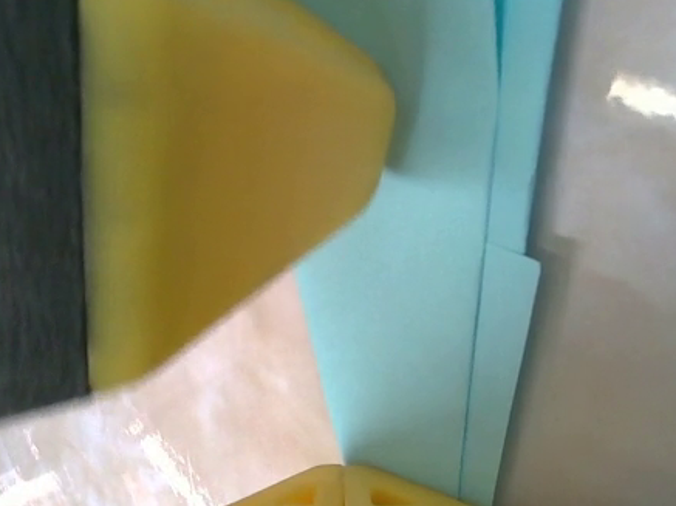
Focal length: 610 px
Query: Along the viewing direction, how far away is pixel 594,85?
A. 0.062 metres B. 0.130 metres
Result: A.
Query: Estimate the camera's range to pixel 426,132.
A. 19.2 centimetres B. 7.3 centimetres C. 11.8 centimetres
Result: B.
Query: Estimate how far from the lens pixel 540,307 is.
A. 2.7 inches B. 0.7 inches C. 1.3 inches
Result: A.
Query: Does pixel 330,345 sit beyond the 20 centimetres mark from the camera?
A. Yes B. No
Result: B.
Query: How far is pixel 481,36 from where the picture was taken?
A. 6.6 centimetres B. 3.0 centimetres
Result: A.
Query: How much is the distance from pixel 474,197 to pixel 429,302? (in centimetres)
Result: 1.5 centimetres
